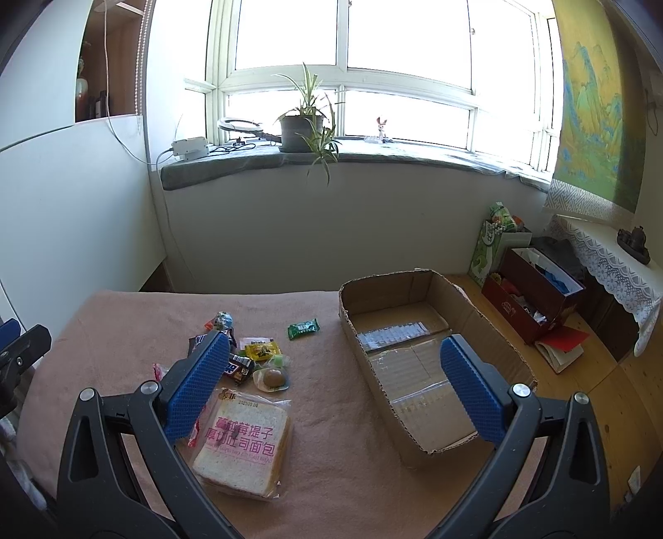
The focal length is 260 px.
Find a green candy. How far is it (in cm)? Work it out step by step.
Position in the image: (303, 328)
Edge pixels: (287, 333), (319, 325)
Size in pixels = sqrt((319 - 287)**2 + (333 - 325)**2) = 33 px
Real size ~ 4.8 cm
Depth = focal length * real size / size in pixels = 260 * 4.8 / 33 = 37.8 cm
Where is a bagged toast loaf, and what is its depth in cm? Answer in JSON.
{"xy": [243, 450], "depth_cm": 17.5}
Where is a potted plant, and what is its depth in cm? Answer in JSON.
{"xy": [301, 125], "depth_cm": 65.7}
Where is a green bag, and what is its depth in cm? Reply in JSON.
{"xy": [503, 217], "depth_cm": 74.7}
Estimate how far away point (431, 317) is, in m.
0.38
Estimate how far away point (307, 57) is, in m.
1.10
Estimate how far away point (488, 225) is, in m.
0.81
